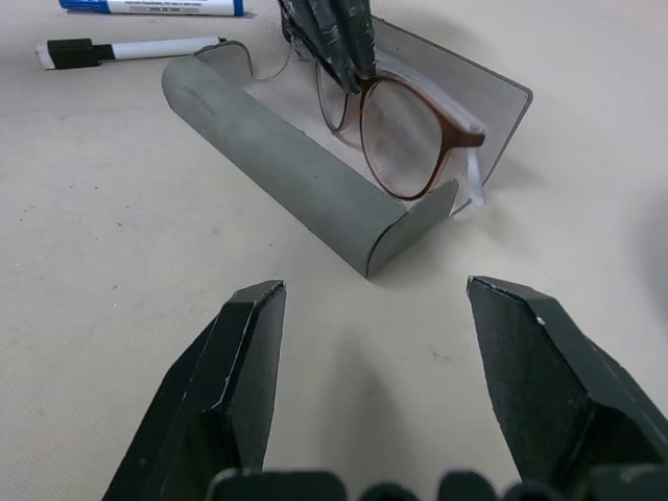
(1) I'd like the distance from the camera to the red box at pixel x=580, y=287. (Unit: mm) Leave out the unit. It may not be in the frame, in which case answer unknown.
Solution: unknown
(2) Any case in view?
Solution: Yes.
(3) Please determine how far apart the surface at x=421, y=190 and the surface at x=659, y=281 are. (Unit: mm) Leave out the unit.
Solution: 105
